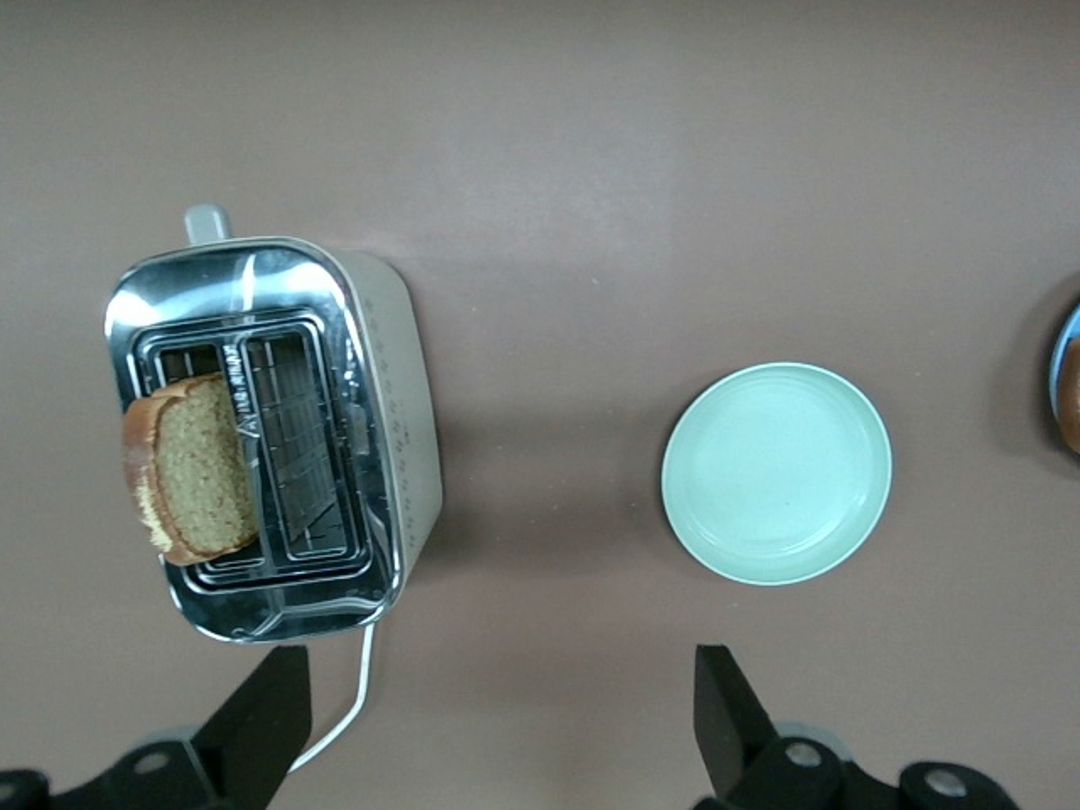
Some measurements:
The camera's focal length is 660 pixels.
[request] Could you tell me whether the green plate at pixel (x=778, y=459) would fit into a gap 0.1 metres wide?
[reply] No
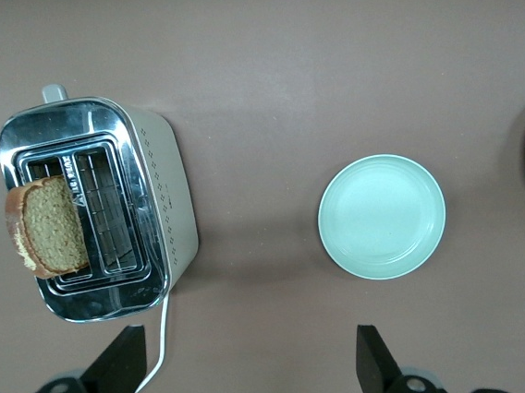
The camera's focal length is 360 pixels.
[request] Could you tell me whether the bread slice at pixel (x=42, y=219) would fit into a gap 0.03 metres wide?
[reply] No
